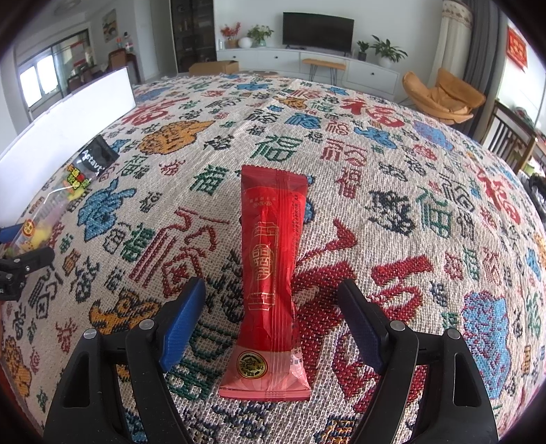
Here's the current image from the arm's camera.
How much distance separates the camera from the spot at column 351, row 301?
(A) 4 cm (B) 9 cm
B
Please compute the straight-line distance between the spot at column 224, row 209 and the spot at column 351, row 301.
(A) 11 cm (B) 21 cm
A
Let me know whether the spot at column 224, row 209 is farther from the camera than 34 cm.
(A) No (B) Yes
A
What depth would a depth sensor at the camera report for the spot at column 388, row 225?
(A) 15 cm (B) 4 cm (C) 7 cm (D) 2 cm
A
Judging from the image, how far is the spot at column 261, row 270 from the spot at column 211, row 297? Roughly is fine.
4 cm
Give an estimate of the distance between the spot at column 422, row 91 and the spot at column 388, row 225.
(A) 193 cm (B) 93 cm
A
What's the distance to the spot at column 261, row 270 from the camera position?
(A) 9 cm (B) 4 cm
A
